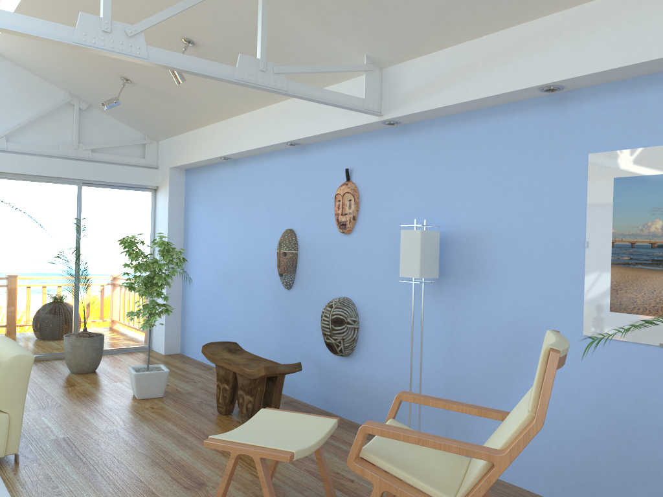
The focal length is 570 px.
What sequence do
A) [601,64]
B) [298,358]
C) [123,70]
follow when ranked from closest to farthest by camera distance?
[601,64], [298,358], [123,70]

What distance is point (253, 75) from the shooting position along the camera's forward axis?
3282 mm

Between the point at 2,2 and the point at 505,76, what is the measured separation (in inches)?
189

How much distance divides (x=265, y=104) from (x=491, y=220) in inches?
97.6

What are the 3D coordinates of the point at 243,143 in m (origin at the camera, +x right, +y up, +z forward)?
(-0.82, 0.99, 5.38)

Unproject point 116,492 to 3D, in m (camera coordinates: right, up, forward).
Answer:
(-1.14, -1.29, 3.03)

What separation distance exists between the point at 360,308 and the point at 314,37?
1.96 meters

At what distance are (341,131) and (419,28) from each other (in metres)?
1.14

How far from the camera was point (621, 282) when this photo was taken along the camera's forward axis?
2.82 metres

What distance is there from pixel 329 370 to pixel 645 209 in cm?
268

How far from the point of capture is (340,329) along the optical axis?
431cm

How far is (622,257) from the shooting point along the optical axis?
2.82 meters

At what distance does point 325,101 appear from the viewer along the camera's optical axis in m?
3.61

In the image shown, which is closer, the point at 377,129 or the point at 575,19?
the point at 575,19

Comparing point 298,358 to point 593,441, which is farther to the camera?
point 298,358

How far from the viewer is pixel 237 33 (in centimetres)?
408

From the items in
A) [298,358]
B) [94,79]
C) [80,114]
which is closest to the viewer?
[298,358]

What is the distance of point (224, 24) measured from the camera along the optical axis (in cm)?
402

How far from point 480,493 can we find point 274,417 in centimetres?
123

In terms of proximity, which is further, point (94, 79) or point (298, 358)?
point (94, 79)

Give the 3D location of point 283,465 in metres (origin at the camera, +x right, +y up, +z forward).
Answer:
(-0.29, -1.31, 3.47)

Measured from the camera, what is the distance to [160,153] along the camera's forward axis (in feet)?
22.8

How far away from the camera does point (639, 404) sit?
2750 millimetres
